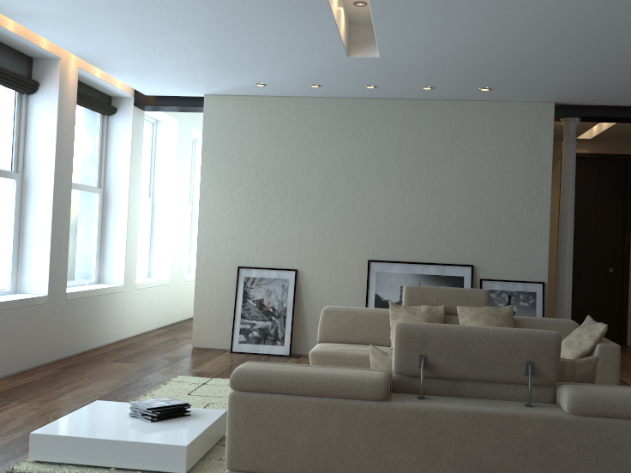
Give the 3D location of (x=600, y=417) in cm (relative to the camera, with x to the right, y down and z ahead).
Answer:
(128, 81, 342)

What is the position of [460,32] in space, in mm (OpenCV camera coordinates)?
(1129, -1589, 5880)

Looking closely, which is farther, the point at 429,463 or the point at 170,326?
the point at 170,326

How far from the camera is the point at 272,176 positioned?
886cm

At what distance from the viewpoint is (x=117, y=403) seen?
5068 mm

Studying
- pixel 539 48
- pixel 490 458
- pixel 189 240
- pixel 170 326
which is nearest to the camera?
pixel 490 458

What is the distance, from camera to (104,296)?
8.77 meters

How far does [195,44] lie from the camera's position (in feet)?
21.9

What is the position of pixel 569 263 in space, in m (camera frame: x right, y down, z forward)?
(2.95, 0.31, 8.81)

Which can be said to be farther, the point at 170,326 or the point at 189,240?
the point at 189,240

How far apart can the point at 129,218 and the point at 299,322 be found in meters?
2.53

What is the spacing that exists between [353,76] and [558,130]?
4.07m

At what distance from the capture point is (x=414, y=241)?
28.3 feet

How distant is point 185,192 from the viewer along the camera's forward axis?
38.3 ft

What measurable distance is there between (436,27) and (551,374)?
3141 mm

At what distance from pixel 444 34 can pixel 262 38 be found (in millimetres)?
1511

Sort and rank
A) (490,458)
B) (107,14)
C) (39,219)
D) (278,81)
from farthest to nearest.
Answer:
(278,81), (39,219), (107,14), (490,458)

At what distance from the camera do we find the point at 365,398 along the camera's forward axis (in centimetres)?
354

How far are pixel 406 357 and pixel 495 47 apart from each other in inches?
139

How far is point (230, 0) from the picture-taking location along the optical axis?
211 inches

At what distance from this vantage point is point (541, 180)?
846 cm

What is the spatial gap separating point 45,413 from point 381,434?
299cm

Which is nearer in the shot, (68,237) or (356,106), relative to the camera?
(68,237)
